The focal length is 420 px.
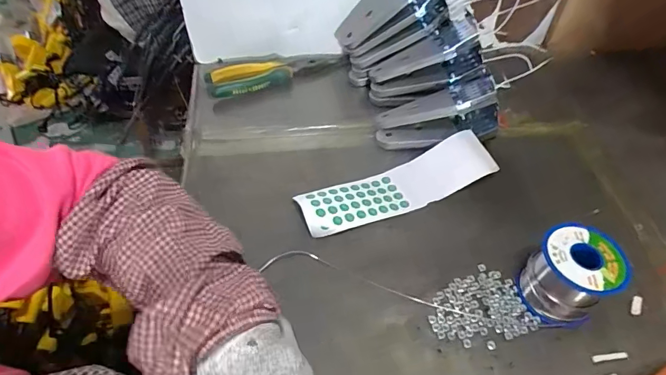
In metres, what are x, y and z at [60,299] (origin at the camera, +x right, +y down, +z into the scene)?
(-0.481, 0.197, 0.748)

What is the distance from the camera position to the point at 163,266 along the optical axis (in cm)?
28.2

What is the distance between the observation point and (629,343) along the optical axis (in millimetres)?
355

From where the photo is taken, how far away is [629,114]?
59.2cm

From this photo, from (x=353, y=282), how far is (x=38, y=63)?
1.85 meters

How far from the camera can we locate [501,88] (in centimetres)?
47.8

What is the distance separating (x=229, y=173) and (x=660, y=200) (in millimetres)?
483

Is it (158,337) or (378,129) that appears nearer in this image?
(158,337)

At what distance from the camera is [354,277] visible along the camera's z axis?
1.267 feet

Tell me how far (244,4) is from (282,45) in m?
0.08

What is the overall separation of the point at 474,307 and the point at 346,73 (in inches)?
14.25

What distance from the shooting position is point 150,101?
2.217 feet

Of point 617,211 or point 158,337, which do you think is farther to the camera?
point 617,211

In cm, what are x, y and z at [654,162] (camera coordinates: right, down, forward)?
(39.8, -3.1, 52.4)

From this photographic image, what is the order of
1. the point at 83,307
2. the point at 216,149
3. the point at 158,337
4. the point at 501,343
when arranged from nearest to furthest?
the point at 158,337
the point at 501,343
the point at 216,149
the point at 83,307

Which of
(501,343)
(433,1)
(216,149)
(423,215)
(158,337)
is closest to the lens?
(158,337)

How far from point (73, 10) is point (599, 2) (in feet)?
5.73

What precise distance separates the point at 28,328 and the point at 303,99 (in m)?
0.58

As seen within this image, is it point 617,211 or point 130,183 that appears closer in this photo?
point 130,183

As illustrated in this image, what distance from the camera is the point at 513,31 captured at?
0.65m

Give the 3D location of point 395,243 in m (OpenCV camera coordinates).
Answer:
(0.060, 0.055, 0.413)

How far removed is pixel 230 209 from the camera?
462mm

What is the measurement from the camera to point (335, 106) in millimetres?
587
